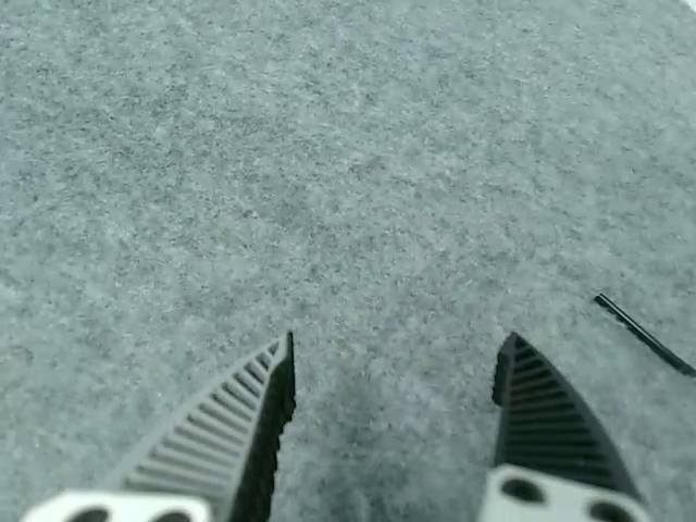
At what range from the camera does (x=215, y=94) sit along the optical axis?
0.245 m

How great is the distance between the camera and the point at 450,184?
235 mm

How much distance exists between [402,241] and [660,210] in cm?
14.0

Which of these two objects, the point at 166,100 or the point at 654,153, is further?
the point at 654,153

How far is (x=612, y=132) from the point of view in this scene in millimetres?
274

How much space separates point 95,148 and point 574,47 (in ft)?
0.932

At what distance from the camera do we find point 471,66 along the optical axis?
0.933 feet

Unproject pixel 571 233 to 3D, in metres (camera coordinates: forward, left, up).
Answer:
(0.232, -0.106, 0.013)

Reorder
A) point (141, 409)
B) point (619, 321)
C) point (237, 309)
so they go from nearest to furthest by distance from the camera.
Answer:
point (141, 409), point (237, 309), point (619, 321)

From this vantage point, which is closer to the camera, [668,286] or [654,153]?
[668,286]

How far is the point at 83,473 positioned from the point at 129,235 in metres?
0.089

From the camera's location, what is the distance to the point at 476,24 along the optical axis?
30.7 cm

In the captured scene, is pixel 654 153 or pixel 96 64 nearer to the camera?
pixel 96 64

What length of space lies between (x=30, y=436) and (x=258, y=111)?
0.166 metres

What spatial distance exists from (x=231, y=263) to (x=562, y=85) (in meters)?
0.221

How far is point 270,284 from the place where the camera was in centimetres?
19.7

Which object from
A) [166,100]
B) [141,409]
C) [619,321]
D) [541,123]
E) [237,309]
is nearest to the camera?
[141,409]

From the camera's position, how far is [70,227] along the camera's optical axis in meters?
0.197

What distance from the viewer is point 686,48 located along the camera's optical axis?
0.330 meters

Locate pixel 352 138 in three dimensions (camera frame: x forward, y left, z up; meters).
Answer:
(0.242, -0.003, 0.061)

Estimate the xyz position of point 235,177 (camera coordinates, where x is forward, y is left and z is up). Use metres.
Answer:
(0.221, 0.050, 0.038)

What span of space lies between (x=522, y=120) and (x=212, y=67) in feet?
0.548

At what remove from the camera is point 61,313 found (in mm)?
179
